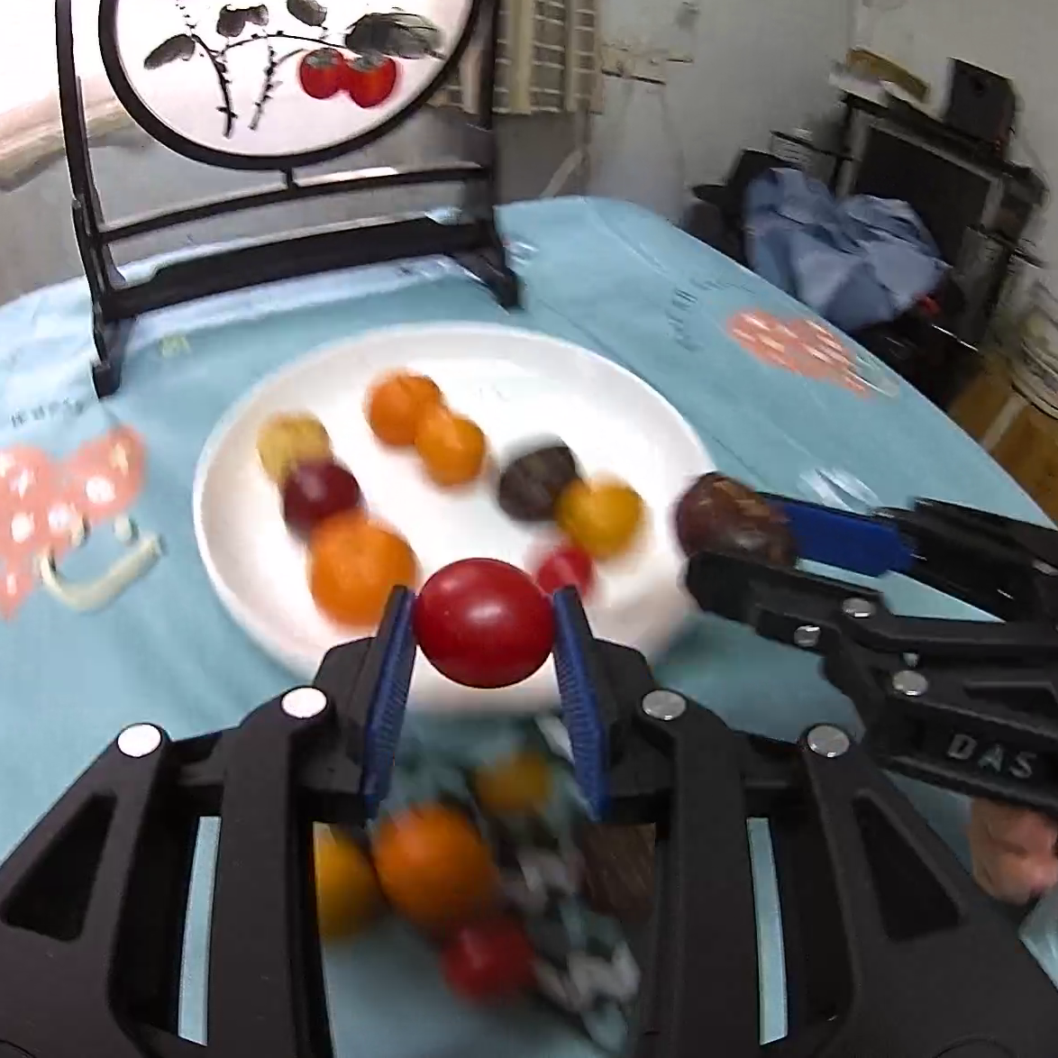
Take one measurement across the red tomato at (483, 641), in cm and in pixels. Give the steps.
Real span ≈ 2.8 cm
Opposite edges: (483, 559), (483, 688)
Span in the image = 688 - 559 = 129 px
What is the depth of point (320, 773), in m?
0.07
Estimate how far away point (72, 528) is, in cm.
24.5
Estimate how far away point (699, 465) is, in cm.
27.0
